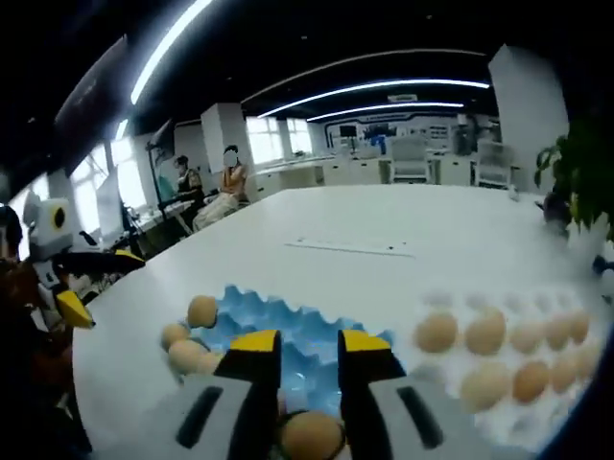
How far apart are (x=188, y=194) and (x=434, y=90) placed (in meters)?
6.632

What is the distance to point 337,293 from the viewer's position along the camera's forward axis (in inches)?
10.77

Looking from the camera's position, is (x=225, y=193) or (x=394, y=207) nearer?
(x=394, y=207)

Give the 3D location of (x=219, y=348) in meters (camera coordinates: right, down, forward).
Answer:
(-0.090, 0.111, 0.165)

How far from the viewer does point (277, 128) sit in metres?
5.789

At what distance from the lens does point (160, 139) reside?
51.51 inches

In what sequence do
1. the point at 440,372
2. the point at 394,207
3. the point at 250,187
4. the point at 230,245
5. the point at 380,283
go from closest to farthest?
the point at 440,372 → the point at 380,283 → the point at 230,245 → the point at 394,207 → the point at 250,187

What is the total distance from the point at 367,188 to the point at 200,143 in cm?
497.4

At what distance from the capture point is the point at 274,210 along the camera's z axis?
0.769 meters

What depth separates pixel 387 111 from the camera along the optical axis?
5733 millimetres

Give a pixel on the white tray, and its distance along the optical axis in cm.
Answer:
(451, 305), 16.7 cm

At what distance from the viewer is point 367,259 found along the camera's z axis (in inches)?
13.33

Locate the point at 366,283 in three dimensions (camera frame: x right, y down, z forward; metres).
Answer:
(0.083, 0.067, 0.282)

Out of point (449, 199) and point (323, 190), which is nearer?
point (449, 199)

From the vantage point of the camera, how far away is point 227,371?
60mm

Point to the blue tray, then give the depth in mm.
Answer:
[297, 321], 206 mm

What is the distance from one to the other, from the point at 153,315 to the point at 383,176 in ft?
8.438

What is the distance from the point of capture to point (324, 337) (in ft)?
0.606

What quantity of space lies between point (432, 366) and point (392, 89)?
6.429m
